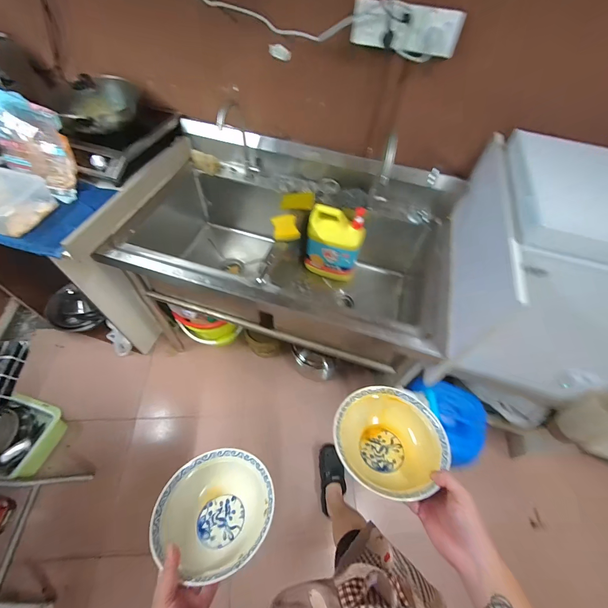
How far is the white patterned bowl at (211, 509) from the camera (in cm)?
49.2
